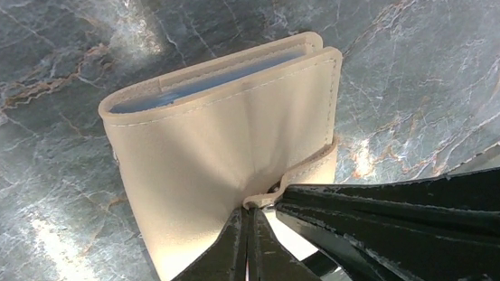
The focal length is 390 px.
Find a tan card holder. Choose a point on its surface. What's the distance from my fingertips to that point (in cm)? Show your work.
Where the fingertips would meet: pixel (247, 218), depth ≈ 14.9 cm
Tan card holder: pixel (219, 127), depth ≈ 11.9 cm
Ahead = object depth - fingertip depth = 11.9 - 14.9 = -3.0 cm
Right of the fingertips ≈ -0.8 cm
Down from the fingertips ≈ -3.1 cm
Straight-line distance = √(ahead² + right² + down²) = √((-3.0)² + (-0.8)² + (-3.1)²) = 4.4 cm
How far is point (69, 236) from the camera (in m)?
0.132
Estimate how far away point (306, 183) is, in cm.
15.2
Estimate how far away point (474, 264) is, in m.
0.082
